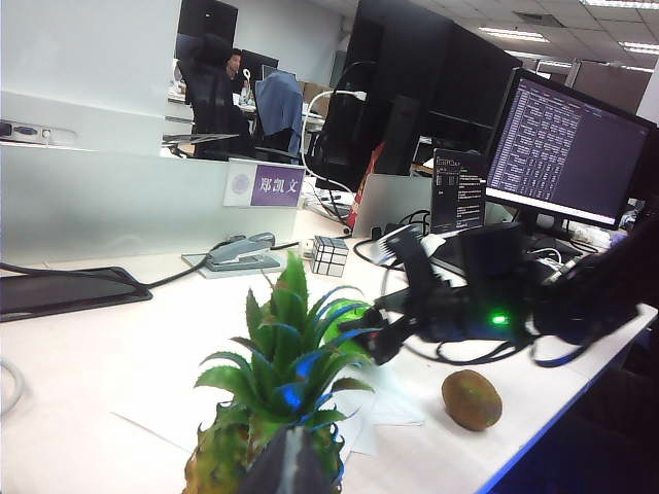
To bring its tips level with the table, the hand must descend 253 mm.
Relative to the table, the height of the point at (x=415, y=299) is 129 mm.
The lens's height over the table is 320 mm.
